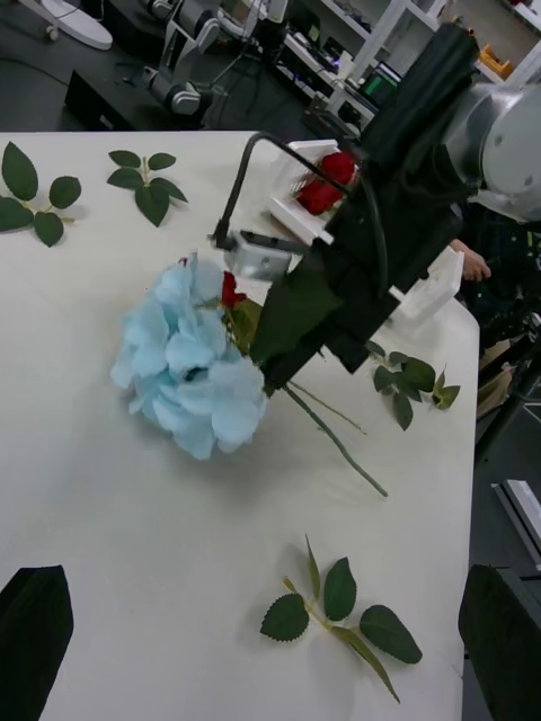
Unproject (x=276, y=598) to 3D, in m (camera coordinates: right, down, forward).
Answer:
(0.007, 0.181, 0.333)

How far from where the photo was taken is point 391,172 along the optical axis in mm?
310

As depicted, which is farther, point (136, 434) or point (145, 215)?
point (145, 215)

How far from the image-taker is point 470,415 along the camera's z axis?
0.721 m

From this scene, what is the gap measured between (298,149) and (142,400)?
0.575 metres

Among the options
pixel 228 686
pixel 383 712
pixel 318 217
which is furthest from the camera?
pixel 318 217

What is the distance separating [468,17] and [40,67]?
434.7 cm

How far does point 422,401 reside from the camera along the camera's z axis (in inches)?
25.92

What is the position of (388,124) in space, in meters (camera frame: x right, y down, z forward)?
(0.082, -0.161, 0.298)

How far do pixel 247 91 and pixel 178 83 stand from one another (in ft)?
7.317

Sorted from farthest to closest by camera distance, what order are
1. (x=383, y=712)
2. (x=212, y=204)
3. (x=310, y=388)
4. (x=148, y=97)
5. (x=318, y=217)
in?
1. (x=148, y=97)
2. (x=318, y=217)
3. (x=212, y=204)
4. (x=310, y=388)
5. (x=383, y=712)

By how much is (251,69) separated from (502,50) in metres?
2.599

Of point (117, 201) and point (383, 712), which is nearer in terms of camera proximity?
point (383, 712)

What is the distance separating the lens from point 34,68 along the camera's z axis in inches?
91.73

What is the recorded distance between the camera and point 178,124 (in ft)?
7.893

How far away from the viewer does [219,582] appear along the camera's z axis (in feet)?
1.038

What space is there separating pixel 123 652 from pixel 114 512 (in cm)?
8.6

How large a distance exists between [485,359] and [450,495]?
0.848 metres

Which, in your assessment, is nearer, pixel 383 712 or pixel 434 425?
pixel 383 712

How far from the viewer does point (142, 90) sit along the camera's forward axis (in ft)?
7.947

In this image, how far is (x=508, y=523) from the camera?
77.18 inches

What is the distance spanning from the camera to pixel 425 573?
43.5 cm

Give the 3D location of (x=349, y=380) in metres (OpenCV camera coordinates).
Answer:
(0.109, 0.026, 0.587)
